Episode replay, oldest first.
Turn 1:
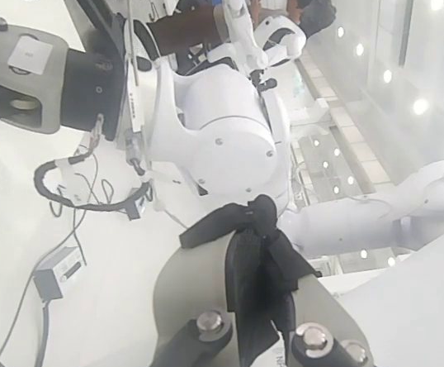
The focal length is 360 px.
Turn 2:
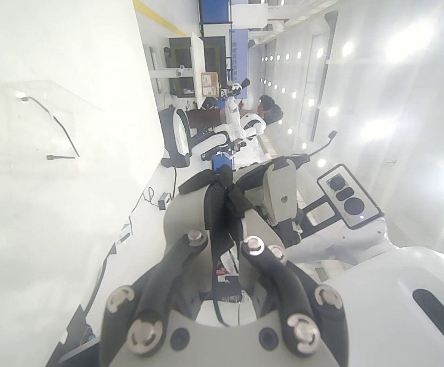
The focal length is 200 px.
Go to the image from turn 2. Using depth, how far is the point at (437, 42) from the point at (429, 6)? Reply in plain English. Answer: As the crow flies, the point at (437, 42) to the point at (429, 6) is 0.63 m.
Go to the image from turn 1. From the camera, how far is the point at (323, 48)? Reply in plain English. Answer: From the look of it, the point at (323, 48) is 6.92 m from the camera.
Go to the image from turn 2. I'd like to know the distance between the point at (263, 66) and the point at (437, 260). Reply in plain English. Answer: The distance separating the point at (263, 66) and the point at (437, 260) is roughly 7.27 m.
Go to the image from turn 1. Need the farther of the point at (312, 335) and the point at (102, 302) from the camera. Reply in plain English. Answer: When the point at (312, 335) and the point at (102, 302) are compared by camera distance, the farther is the point at (102, 302).
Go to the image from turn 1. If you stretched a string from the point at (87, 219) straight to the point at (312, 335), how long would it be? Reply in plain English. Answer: The point at (312, 335) lies at a distance from the point at (87, 219) of about 2.02 m.
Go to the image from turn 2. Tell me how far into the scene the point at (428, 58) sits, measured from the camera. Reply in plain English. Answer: The estimated depth of the point at (428, 58) from the camera is 3.35 m.
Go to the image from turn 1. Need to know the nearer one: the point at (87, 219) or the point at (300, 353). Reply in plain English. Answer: Between the point at (87, 219) and the point at (300, 353), the one closer to the camera is the point at (300, 353).
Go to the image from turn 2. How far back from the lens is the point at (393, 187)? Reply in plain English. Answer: The camera is separated from the point at (393, 187) by 3.87 m.
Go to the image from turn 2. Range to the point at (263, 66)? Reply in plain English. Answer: In camera coordinates, the point at (263, 66) has a depth of 6.49 m.
